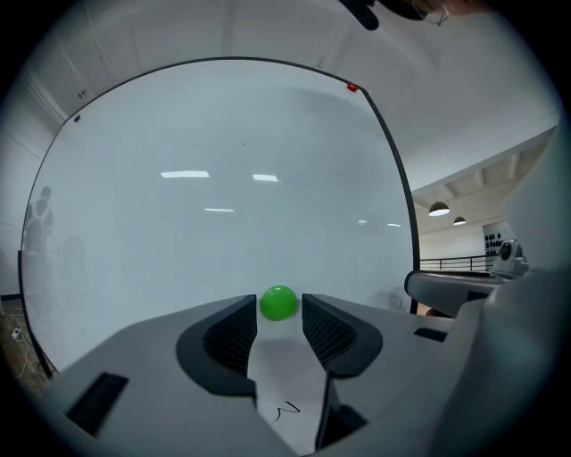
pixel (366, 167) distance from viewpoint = 16.1 cm
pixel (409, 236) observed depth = 15.9 cm
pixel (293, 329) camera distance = 10.7 cm
